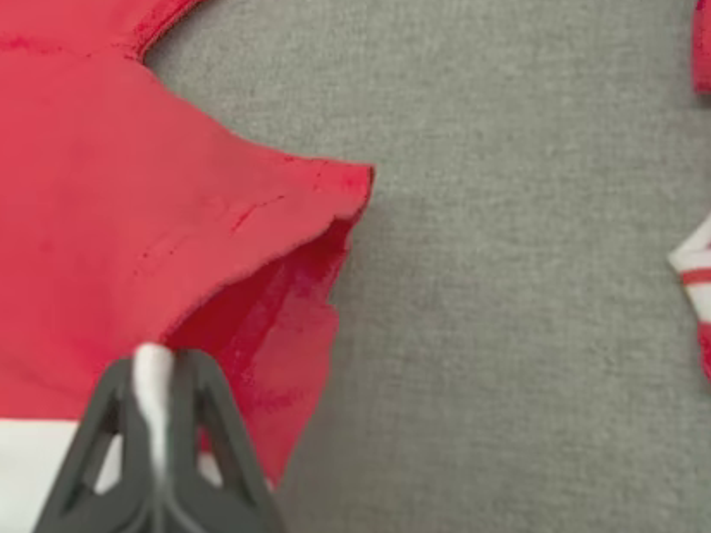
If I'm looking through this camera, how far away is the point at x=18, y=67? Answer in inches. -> 11.2 inches.
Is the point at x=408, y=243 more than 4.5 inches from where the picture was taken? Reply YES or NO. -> YES.
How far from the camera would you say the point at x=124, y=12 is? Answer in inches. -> 11.3 inches.
